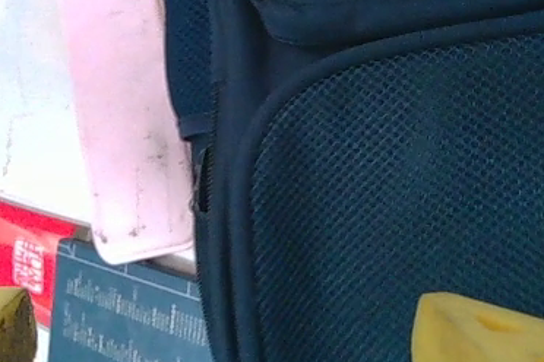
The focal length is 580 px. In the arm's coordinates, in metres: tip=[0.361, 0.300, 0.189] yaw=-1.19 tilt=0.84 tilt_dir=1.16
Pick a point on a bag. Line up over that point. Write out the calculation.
Bag: pixel (437, 127)
Spot straight below the gripper: (407, 257)
Gap right in the picture ≈ 0.009 m
Gap up in the picture ≈ 0.035 m
Picture right, in the arm's axes = (cos(yaw), sin(yaw)) = (cos(-1.19), sin(-1.19)) = (0.372, -0.928)
Picture up, in the arm's axes = (-sin(yaw), cos(yaw)) = (0.928, 0.372)
Move = gap right × picture right + gap up × picture up = 0.009 × (0.372, -0.928) + 0.035 × (0.928, 0.372) = (0.036, 0.005) m
Goal = tip + move = (0.361, 0.300) + (0.036, 0.005) = (0.397, 0.305) m
Distance to move = √(0.036² + 0.005²) = 0.036 m
Already lined up (within 0.02 m)? 0.036 ≥ 0.02, so no
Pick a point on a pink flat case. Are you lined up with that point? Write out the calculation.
Pink flat case: pixel (130, 92)
Spot straight below the gripper: (407, 257)
Gap right in the picture ≈ -0.185 m
Gap up in the picture ≈ 0.067 m
Picture right, in the arm's axes = (cos(yaw), sin(yaw)) = (cos(-1.19), sin(-1.19)) = (0.372, -0.928)
Picture up, in the arm's axes = (-sin(yaw), cos(yaw)) = (0.928, 0.372)
Move = gap right × picture right + gap up × picture up = -0.185 × (0.372, -0.928) + 0.067 × (0.928, 0.372) = (-0.007, 0.197) m
Goal = tip + move = (0.361, 0.300) + (-0.007, 0.197) = (0.354, 0.497) m
Distance to move = √((-0.007)² + 0.197²) = 0.197 m
Lined up (within 0.02 m)? 0.197 ≥ 0.02, so no
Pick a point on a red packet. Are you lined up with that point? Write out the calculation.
Red packet: pixel (8, 245)
Spot straight below the gripper: (407, 257)
Gap right in the picture ≈ -0.345 m
Gap up in the picture ≈ -0.036 m (measured in the arm's xy plane; from this camera angle, the point appears above the landing spot)
Picture right, in the arm's axes = (cos(yaw), sin(yaw)) = (cos(-1.19), sin(-1.19)) = (0.372, -0.928)
Picture up, in the arm's axes = (-sin(yaw), cos(yaw)) = (0.928, 0.372)
Move = gap right × picture right + gap up × picture up = -0.345 × (0.372, -0.928) + (-0.036) × (0.928, 0.372) = (-0.162, 0.307) m
Goal = tip + move = (0.361, 0.300) + (-0.162, 0.307) = (0.199, 0.607) m
Distance to move = √((-0.162)² + 0.307²) = 0.347 m
Lined up (within 0.02 m)? 0.347 ≥ 0.02, so no
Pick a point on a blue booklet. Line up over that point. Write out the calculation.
Blue booklet: pixel (132, 361)
Spot straight below the gripper: (407, 257)
Gap right in the picture ≈ -0.198 m
Gap up in the picture ≈ -0.091 m
Picture right, in the arm's axes = (cos(yaw), sin(yaw)) = (cos(-1.19), sin(-1.19)) = (0.372, -0.928)
Picture up, in the arm's axes = (-sin(yaw), cos(yaw)) = (0.928, 0.372)
Move = gap right × picture right + gap up × picture up = -0.198 × (0.372, -0.928) + (-0.091) × (0.928, 0.372) = (-0.158, 0.150) m
Goal = tip + move = (0.361, 0.300) + (-0.158, 0.150) = (0.203, 0.450) m
Distance to move = √((-0.158)² + 0.150²) = 0.218 m
Already lined up (within 0.02 m)? 0.218 ≥ 0.02, so no
